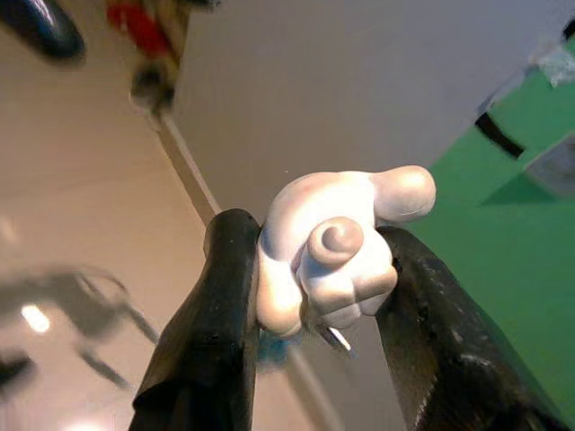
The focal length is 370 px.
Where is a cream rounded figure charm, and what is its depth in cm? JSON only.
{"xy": [324, 256], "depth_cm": 7.6}
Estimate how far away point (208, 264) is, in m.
0.078
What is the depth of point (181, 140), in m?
1.117
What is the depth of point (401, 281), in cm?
7.8
